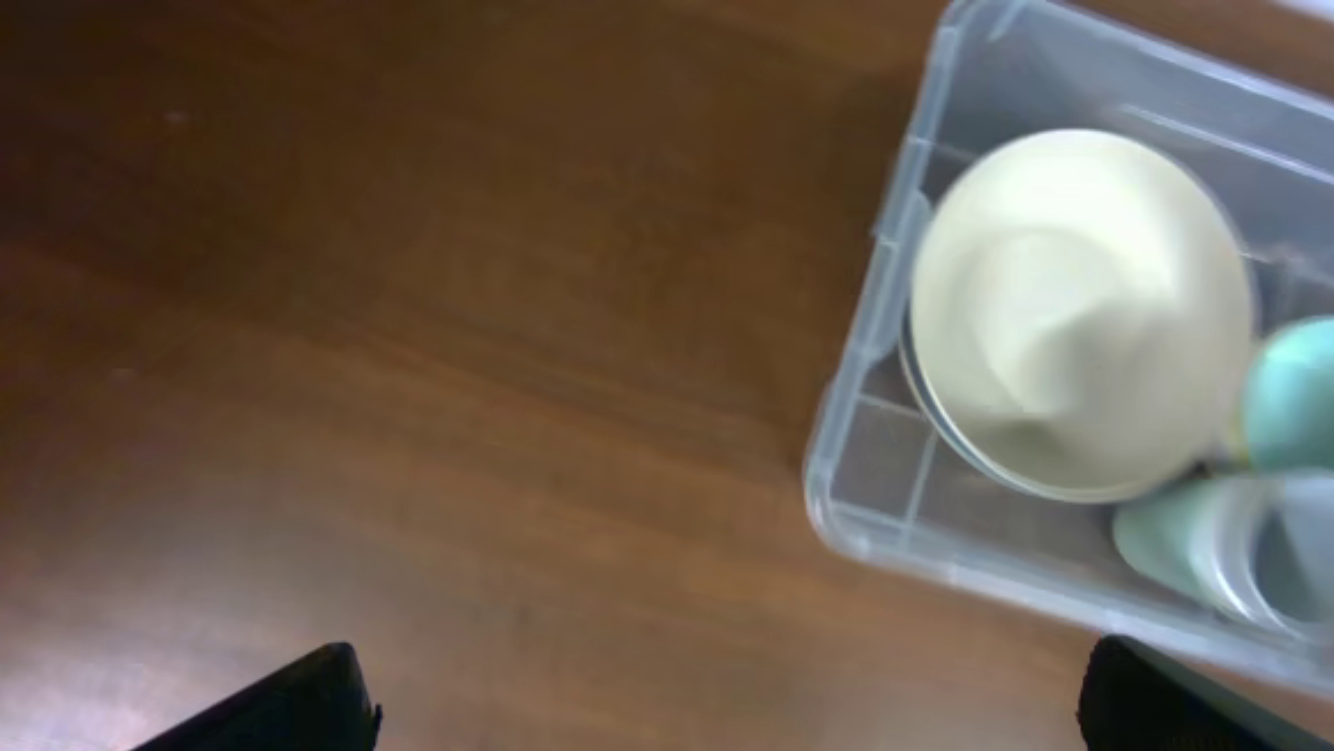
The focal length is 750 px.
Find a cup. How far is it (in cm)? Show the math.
Location: (1272, 544)
Edge pixels: (1259, 475), (1259, 627)
Apparent size = 627 − 475 = 152 px
Real size ≈ 7.3 cm
Distance = focal length × real size ÷ apparent size = 750 × 7.3 ÷ 152 = 36.0 cm
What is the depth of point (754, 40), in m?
0.479
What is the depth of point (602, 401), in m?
0.457
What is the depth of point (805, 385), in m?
0.468
